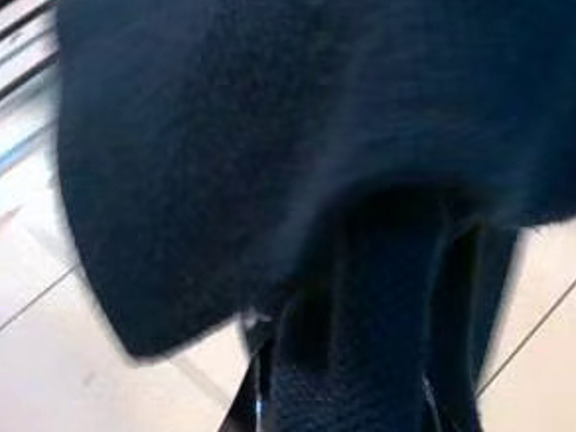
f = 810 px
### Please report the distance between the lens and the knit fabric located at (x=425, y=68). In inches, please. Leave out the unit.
2.8

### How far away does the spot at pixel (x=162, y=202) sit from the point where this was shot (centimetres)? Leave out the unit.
9.9

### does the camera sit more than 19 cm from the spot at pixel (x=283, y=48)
no

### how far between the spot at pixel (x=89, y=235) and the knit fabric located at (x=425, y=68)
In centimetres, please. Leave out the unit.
5.6

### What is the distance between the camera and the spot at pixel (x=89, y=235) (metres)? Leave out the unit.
0.108

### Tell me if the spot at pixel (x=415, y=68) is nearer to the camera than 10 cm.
yes

